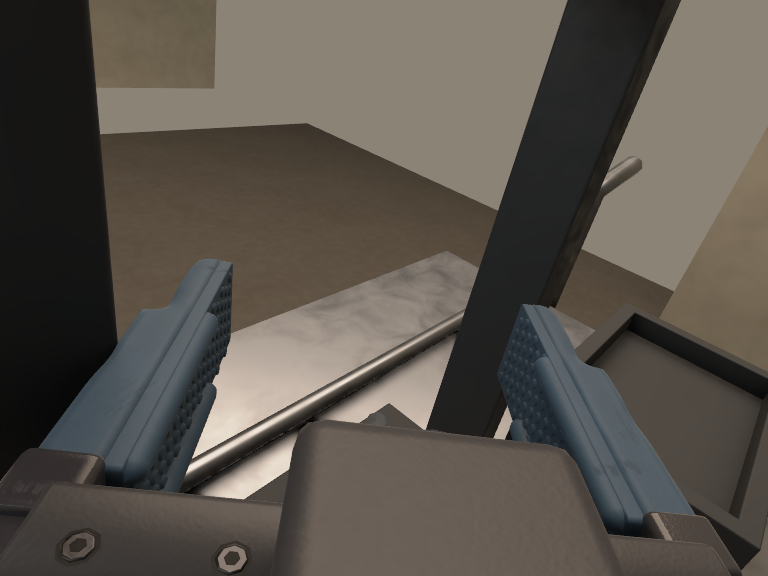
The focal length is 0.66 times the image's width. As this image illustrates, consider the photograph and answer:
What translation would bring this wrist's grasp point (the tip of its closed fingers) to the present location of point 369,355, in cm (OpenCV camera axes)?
(-1.5, 7.4, 48.3)

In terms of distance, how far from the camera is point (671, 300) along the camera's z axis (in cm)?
243.5

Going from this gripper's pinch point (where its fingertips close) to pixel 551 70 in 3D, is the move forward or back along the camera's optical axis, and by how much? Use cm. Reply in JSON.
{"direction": "forward", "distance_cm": 13.9}

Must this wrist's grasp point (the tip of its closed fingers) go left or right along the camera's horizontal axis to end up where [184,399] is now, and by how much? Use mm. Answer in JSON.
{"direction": "left", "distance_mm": 40}

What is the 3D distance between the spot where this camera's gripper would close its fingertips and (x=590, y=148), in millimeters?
204

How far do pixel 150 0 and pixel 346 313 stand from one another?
15.392 feet

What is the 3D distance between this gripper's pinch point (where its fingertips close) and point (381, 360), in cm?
45.1

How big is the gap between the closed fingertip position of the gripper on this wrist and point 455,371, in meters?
0.262

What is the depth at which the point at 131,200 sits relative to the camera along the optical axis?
8.574ft

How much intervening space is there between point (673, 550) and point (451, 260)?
85.6 cm

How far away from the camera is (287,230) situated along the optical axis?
105.05 inches

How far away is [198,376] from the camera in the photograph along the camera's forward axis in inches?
4.82

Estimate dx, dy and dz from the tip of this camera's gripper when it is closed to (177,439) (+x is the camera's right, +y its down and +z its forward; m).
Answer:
(-0.041, 0.022, -0.048)

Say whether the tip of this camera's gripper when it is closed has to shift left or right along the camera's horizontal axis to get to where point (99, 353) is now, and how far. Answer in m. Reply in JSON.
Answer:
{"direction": "left", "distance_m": 0.056}

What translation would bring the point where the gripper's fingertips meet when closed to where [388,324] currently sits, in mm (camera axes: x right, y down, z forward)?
(9, 40, 550)

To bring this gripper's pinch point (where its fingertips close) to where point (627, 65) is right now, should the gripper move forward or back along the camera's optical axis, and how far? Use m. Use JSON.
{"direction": "forward", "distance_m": 0.113}

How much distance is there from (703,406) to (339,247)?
6.961 feet

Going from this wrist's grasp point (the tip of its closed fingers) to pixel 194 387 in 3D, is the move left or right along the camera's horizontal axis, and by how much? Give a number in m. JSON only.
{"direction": "left", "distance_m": 0.041}

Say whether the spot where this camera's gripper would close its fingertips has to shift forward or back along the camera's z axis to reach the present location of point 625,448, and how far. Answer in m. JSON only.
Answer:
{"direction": "back", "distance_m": 0.053}

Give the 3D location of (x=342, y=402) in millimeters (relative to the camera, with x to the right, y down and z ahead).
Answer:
(-46, 126, 560)
